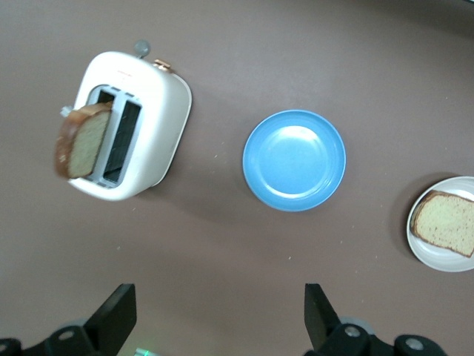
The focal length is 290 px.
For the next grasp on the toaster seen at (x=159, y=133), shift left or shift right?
left
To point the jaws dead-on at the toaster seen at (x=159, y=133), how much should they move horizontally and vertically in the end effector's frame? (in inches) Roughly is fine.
left by 4 in and up by 4 in
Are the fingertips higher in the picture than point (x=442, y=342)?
yes
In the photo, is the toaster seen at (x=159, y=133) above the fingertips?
yes
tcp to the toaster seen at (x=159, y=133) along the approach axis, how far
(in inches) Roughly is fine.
11 in
